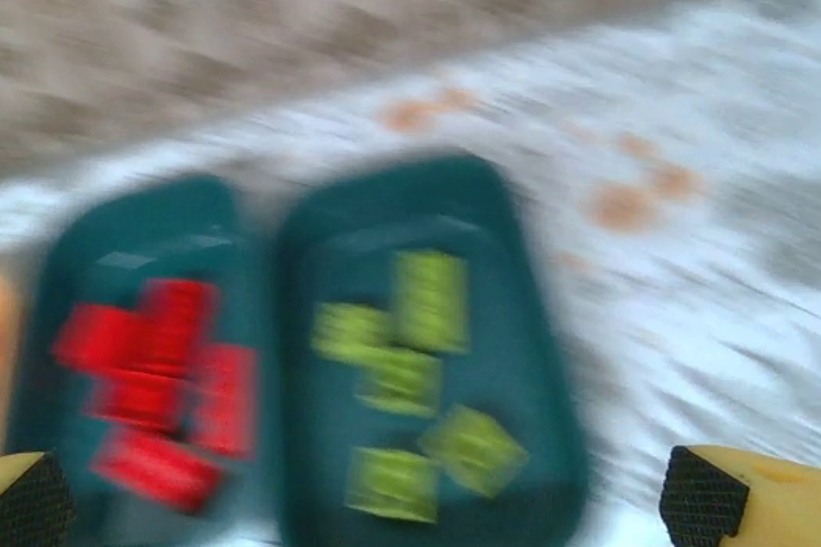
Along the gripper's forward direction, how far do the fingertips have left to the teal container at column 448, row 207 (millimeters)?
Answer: Close to 317 millimeters.
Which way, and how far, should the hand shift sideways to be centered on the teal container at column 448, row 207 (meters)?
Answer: Roughly 0.060 meters to the right.
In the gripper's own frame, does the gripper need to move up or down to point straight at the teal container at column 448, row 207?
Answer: Go down.
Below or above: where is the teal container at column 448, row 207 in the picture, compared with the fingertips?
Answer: In the picture, the teal container at column 448, row 207 is above the fingertips.
